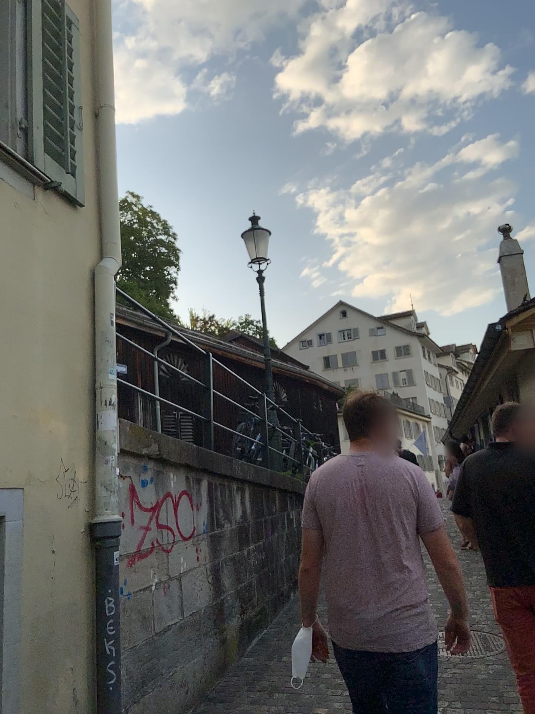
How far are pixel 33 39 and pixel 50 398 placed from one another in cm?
180

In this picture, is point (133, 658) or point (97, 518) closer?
point (97, 518)

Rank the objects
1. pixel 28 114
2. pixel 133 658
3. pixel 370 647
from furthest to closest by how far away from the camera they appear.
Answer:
1. pixel 133 658
2. pixel 28 114
3. pixel 370 647

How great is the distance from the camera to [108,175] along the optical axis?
362cm

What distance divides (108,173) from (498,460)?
275 centimetres

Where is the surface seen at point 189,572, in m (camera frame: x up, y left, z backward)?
(-1.52, 0.56, -4.22)

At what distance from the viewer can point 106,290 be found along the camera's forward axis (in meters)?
3.25

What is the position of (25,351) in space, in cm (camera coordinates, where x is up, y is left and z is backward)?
(2, 107, -264)

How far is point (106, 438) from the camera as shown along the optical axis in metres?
3.09

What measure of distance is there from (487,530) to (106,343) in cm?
217

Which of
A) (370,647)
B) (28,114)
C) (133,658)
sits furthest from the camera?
(133,658)

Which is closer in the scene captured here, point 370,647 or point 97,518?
point 370,647

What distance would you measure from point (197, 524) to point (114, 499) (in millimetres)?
1515

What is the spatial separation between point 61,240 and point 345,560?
6.76ft

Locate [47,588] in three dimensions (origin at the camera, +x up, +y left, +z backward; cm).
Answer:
(-101, 96, -259)

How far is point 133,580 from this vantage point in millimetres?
3367

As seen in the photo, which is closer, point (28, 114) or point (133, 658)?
point (28, 114)

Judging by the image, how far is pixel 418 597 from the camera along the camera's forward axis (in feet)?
7.02

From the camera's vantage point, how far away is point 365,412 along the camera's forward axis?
7.93 feet

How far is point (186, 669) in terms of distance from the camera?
3.94m

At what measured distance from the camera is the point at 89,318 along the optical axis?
10.3 ft

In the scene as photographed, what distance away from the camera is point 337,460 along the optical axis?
7.77ft

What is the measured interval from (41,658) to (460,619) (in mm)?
1704
